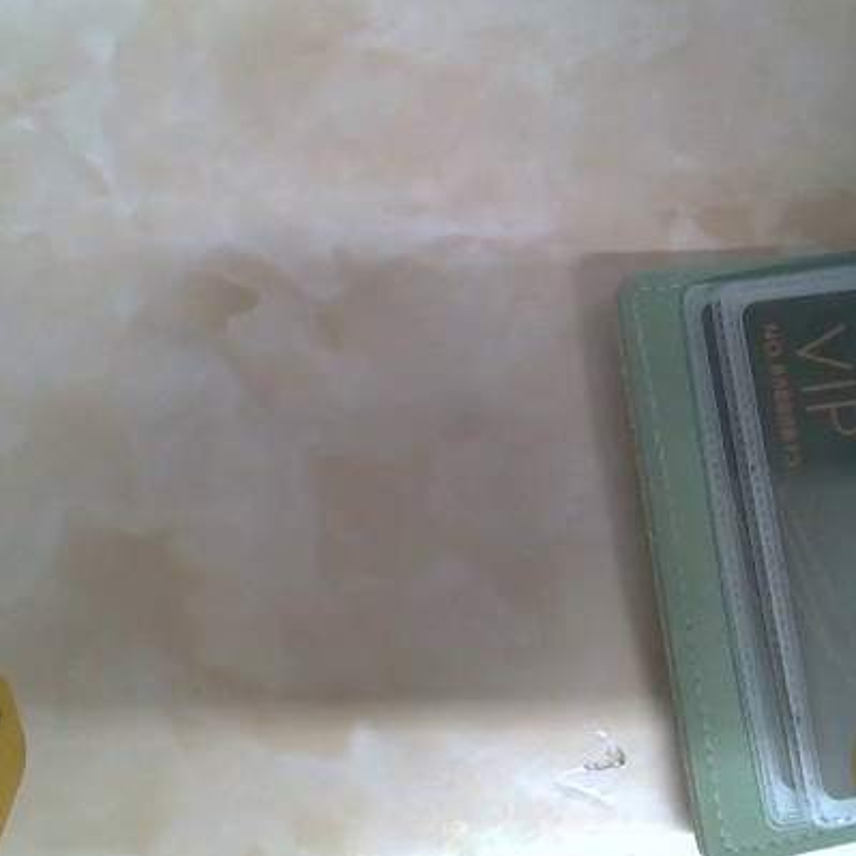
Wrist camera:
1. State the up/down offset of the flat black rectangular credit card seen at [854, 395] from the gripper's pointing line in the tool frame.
Looks like 1.0 cm up.
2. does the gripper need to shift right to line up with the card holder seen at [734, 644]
yes
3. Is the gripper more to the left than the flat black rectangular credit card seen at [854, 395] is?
yes
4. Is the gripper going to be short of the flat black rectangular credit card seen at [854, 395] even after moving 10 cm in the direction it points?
no
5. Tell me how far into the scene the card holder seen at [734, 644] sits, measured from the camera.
That's 14.6 cm.
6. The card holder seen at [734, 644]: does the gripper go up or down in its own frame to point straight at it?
You'd move down.
